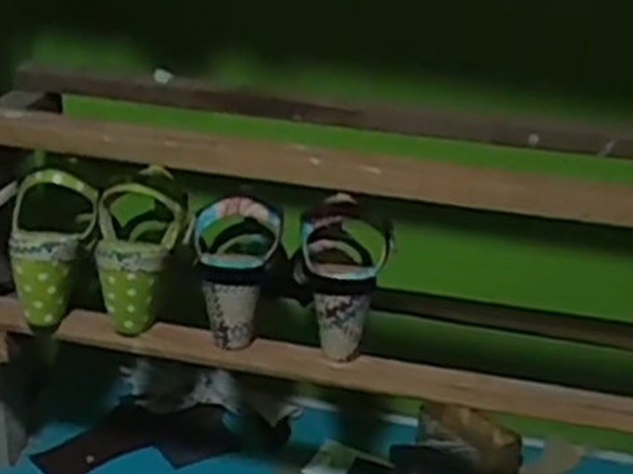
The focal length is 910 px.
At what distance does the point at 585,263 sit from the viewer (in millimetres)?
1089

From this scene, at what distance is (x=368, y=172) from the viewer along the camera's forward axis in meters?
0.766

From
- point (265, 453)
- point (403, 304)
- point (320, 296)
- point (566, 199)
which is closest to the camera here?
point (566, 199)

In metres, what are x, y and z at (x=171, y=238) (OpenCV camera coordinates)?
(-0.140, 0.001, 0.872)

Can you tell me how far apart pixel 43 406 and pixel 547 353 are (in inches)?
26.12

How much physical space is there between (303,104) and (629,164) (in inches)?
12.37

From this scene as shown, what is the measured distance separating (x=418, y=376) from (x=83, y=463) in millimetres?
446

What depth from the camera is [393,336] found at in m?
1.023

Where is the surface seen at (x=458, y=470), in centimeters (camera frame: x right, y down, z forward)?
(16.8, 27.6, 106.1)

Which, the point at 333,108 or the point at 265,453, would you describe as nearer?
the point at 333,108

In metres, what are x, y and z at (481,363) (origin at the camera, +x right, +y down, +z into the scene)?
(0.188, 0.144, 1.034)

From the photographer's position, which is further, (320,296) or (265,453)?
(265,453)

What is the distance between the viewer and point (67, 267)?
2.726 ft

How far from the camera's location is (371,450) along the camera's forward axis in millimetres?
1152

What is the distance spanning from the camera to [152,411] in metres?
1.175

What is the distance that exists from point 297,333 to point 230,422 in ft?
0.713

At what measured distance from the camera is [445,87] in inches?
39.23

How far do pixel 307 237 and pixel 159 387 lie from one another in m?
0.445

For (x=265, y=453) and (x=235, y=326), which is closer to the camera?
(x=235, y=326)

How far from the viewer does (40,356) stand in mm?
1203

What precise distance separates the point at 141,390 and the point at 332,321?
0.469m

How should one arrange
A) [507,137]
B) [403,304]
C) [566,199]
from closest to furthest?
[566,199] < [507,137] < [403,304]

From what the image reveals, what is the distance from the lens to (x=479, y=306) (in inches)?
39.09
